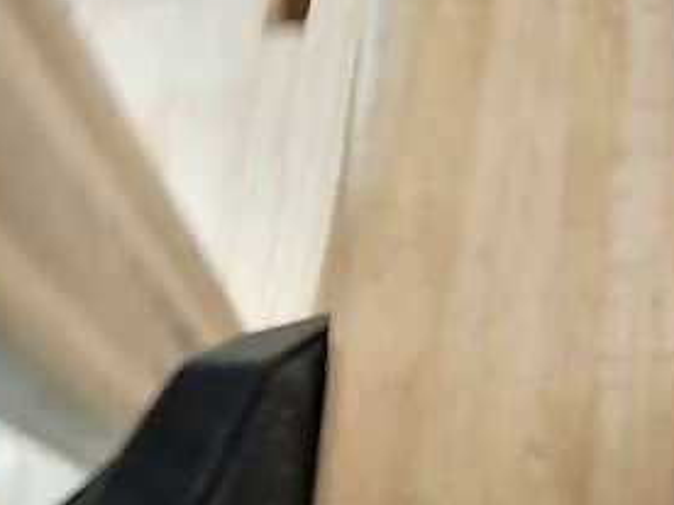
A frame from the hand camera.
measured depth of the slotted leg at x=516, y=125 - 3.7 inches.
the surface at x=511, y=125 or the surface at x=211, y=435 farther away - The surface at x=511, y=125.
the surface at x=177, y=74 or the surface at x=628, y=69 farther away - The surface at x=177, y=74.
